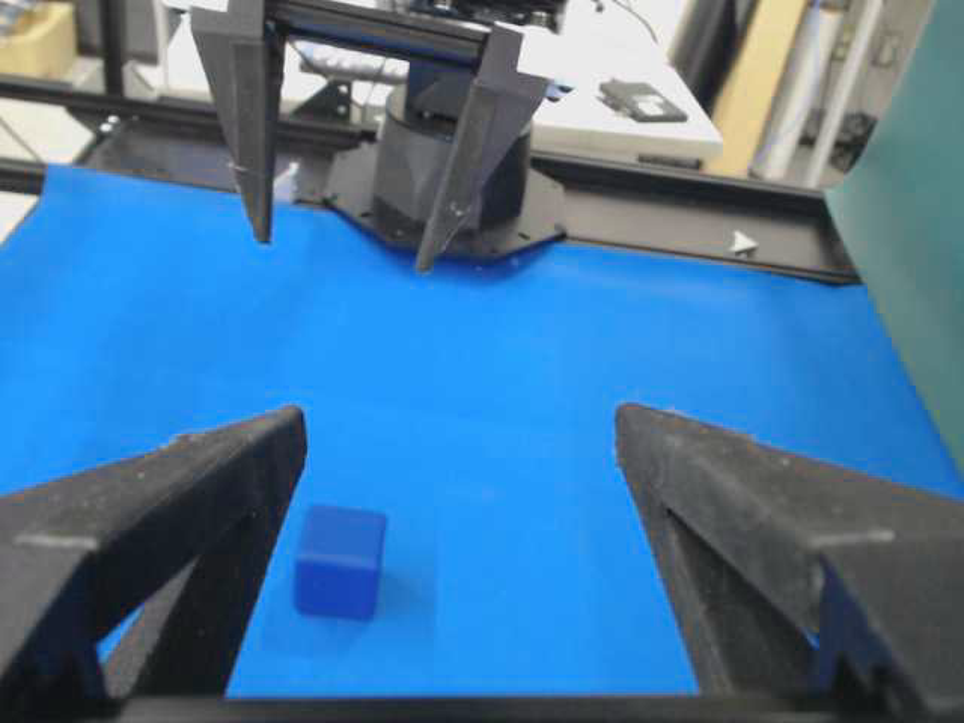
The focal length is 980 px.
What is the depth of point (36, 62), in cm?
271.8
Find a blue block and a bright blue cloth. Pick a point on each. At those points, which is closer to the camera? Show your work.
Blue block: pixel (342, 541), depth ≈ 45.7 cm
Bright blue cloth: pixel (460, 390), depth ≈ 64.0 cm
Comparison: 45.7 < 64.0
Closer to the camera: blue block
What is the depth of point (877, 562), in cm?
8.2
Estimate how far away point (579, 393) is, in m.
0.66
